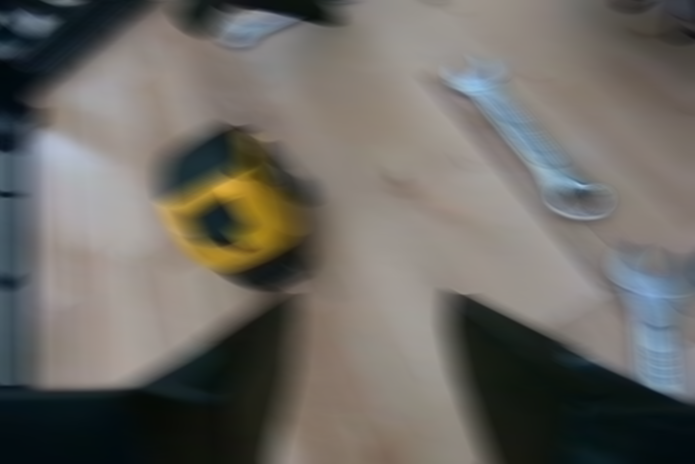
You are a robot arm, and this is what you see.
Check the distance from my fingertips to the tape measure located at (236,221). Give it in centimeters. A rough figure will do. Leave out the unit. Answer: 12
